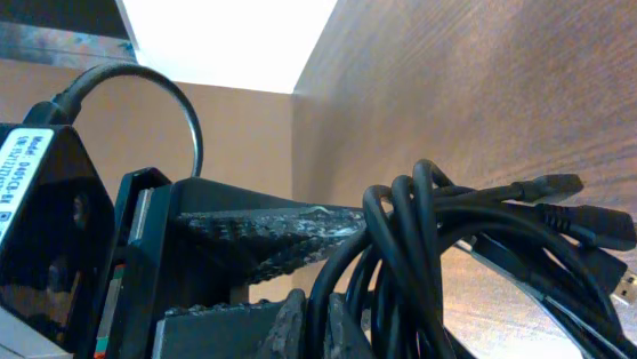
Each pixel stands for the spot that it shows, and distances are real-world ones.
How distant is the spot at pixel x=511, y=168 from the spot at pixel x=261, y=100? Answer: approximately 0.768 meters
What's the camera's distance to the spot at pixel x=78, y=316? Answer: approximately 0.101 meters
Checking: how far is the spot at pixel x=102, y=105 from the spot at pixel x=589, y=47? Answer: approximately 0.898 meters
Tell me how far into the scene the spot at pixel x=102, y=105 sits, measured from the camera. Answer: approximately 0.830 meters
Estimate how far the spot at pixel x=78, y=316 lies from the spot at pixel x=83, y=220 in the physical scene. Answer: approximately 0.026 meters
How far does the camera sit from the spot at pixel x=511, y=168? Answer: approximately 0.253 meters
